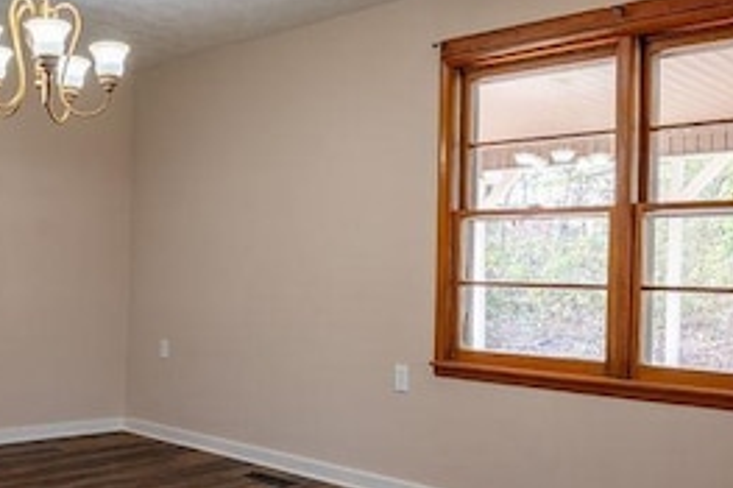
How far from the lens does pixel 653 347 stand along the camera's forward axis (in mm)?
3874

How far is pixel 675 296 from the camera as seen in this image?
3835 mm

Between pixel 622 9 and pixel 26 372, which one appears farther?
pixel 26 372

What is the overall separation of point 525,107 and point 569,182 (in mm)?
453

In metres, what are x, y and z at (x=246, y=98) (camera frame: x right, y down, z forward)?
(-0.75, -0.88, 5.45)

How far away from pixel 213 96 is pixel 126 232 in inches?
48.6

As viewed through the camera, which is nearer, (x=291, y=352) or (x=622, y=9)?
(x=622, y=9)

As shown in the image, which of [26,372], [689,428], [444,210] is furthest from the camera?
[26,372]

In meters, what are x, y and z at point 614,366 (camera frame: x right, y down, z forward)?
(1.03, 0.52, 3.89)

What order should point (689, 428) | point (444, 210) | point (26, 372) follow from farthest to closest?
point (26, 372) > point (444, 210) > point (689, 428)

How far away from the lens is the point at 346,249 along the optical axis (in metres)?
4.86

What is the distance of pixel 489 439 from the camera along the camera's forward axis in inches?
167

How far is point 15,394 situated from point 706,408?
160 inches

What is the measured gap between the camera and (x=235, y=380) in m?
5.40

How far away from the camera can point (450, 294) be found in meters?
4.43

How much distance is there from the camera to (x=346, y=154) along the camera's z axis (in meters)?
4.89

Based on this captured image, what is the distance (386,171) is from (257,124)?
3.52ft

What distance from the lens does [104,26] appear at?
16.7 ft

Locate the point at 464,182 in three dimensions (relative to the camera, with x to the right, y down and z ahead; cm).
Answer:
(46, -30, 449)

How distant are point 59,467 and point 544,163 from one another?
10.1 ft

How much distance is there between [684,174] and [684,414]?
3.19ft

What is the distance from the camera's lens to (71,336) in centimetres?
584

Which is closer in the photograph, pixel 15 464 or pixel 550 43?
pixel 550 43
